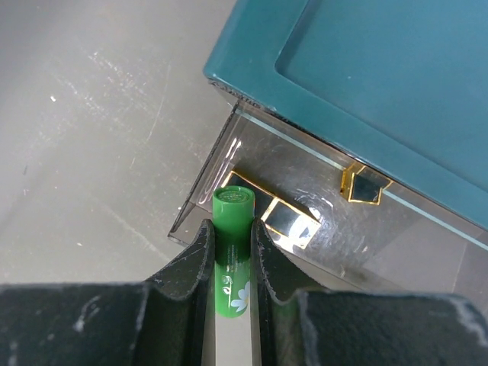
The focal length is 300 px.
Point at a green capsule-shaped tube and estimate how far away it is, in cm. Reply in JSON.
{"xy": [232, 202], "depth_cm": 12.8}
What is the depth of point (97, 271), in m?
0.26
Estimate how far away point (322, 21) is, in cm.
6.9
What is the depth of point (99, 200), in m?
0.24
